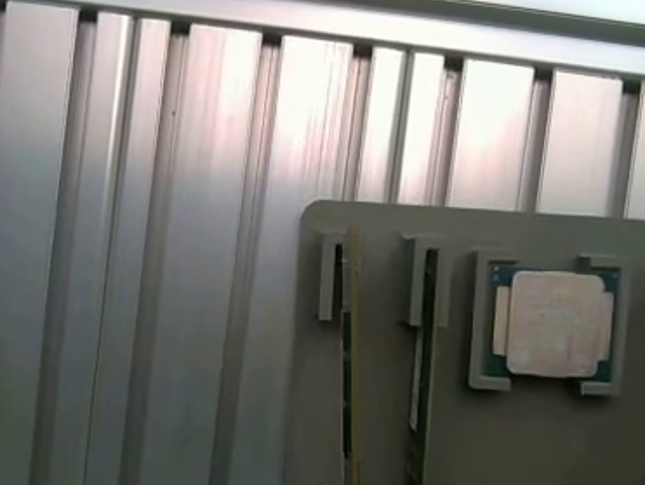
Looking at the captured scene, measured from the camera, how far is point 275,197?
0.297m

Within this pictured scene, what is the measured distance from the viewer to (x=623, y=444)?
0.946 ft

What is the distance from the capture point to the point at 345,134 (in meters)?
0.301

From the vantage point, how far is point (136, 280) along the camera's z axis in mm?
295

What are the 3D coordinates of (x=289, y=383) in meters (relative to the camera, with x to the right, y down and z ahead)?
(-0.014, 0.060, 0.288)

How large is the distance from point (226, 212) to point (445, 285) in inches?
3.89

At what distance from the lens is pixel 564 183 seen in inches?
11.91

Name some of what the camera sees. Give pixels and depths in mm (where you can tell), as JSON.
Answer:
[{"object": "ram", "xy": [353, 390]}, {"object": "square silver CPU", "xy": [553, 325], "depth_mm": 277}, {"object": "holder", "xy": [517, 475], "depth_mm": 286}]

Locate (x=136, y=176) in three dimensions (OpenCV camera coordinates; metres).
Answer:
(-0.081, -0.028, 0.297)

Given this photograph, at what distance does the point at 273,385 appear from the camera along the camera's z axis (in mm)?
292

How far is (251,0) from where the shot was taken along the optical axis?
0.985ft

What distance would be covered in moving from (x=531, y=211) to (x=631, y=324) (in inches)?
2.51

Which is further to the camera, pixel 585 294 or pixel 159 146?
pixel 159 146

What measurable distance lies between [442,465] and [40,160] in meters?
0.216

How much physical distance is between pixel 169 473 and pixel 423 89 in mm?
200

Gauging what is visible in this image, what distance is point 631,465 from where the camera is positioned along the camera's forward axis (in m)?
0.288
